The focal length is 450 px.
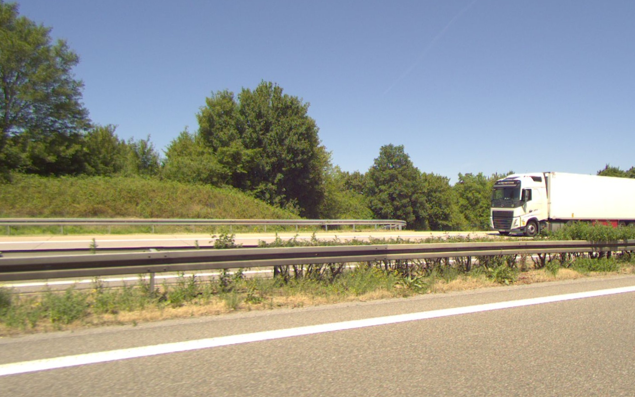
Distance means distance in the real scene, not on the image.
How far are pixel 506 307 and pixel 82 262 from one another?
237 inches

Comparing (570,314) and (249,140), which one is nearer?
(570,314)

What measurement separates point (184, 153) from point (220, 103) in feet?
19.5

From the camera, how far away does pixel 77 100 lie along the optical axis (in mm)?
33904

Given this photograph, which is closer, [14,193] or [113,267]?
[113,267]

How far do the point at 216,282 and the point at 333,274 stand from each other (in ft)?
6.81

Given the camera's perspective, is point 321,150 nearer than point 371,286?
No

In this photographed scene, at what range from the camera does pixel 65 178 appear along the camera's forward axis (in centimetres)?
2970

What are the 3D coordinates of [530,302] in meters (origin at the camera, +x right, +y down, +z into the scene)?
(3.28, 1.54, 6.61)

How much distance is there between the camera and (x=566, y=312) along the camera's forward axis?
19.5ft

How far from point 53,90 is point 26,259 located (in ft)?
92.6

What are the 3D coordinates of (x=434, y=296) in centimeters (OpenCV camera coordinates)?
(190, 153, 715)

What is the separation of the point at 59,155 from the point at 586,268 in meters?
30.8

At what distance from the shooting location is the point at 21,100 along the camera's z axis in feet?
104

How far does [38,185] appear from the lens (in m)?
27.6

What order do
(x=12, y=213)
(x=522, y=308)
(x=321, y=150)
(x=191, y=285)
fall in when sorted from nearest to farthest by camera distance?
(x=522, y=308), (x=191, y=285), (x=12, y=213), (x=321, y=150)

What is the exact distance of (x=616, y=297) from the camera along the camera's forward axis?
277 inches

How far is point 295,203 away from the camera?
3865cm

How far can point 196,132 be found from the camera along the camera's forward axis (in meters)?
43.8

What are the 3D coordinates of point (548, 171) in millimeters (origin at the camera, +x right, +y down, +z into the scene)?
(14886, -1673, 27599)

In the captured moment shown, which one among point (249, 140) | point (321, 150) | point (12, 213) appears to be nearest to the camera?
point (12, 213)

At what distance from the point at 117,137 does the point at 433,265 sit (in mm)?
30024

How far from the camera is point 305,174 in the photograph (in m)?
39.3
